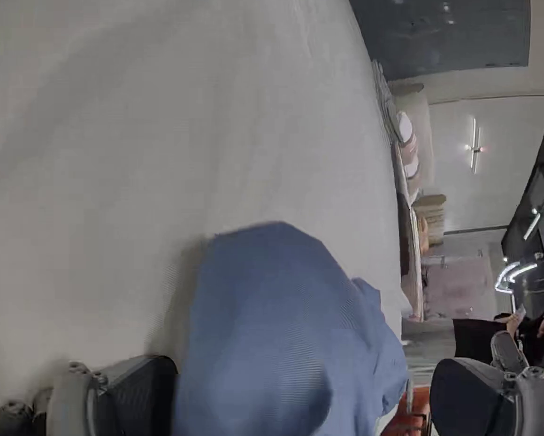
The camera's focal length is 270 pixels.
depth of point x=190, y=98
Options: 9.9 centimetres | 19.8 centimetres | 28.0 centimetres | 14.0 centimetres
14.0 centimetres

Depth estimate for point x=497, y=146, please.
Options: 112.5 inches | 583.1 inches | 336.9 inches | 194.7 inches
112.5 inches

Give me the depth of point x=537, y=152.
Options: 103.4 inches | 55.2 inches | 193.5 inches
103.4 inches

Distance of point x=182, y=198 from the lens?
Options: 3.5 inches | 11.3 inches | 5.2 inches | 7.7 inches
5.2 inches

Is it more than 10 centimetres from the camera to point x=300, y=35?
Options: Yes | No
Yes

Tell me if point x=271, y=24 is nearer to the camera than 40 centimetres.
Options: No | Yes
Yes

